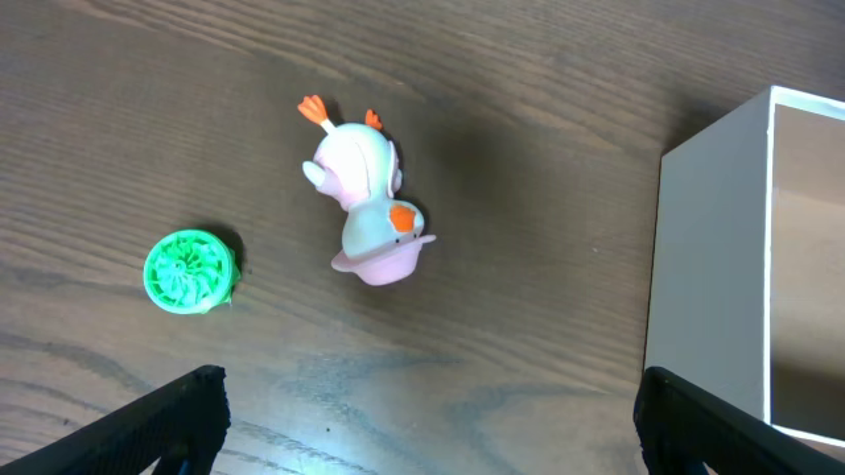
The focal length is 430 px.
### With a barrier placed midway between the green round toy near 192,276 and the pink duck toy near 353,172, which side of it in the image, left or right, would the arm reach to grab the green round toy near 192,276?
Left.

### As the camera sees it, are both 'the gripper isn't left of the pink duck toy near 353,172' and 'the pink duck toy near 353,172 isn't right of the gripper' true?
Yes.

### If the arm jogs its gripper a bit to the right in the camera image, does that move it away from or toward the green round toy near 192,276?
Away from.

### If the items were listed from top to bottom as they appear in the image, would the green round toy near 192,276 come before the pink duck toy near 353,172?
No.

